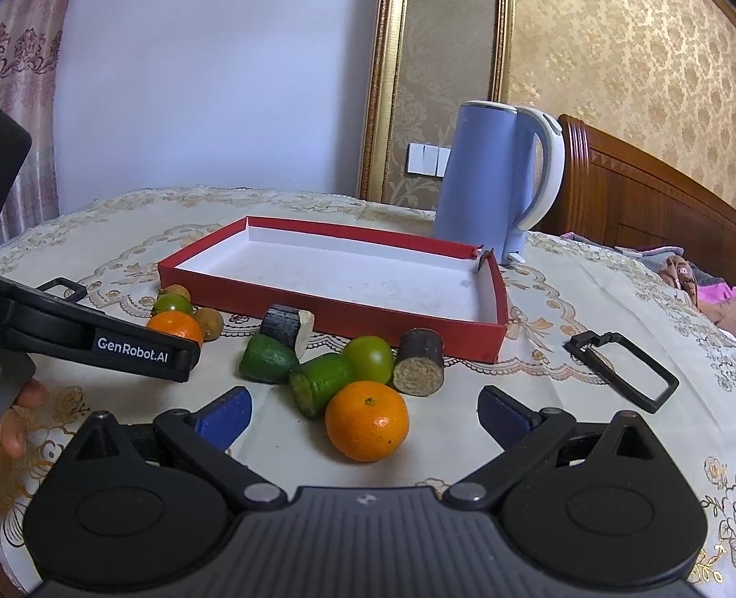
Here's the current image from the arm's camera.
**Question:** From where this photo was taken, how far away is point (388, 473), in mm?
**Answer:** The depth is 170 millimeters.

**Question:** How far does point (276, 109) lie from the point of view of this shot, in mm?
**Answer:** Close to 959 millimeters.

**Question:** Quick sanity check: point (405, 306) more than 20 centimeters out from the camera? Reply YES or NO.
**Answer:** YES

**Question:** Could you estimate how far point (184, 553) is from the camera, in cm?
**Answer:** Estimated at 3.7 centimeters.

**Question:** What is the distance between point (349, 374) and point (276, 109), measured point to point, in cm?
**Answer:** Looks like 102.6 centimeters.

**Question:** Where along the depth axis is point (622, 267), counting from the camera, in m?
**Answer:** It's about 0.600 meters away.

